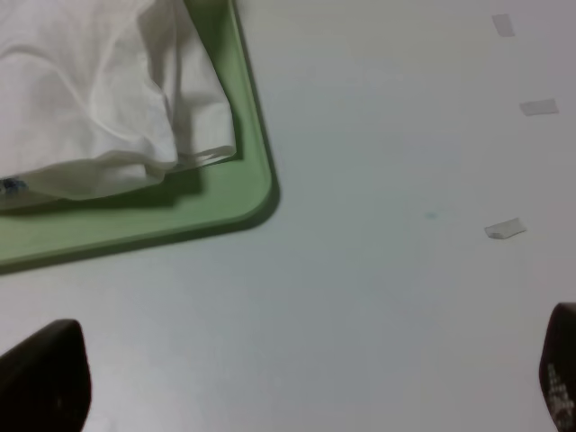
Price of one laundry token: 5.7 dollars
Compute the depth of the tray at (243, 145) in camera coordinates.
That's 17.6 inches.
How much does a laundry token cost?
One laundry token costs 5.7 dollars.
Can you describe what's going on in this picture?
A green tray with a crumpled white cloth in it sits on a pale, smooth surface. A few small grey pieces that look like tape are stuck to the surface on the right. Two dark gripper fingers show at the lower left and lower right edges.
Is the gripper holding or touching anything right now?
No, the gripper's dark fingers are open and there is nothing between them.
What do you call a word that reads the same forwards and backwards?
A palindrome
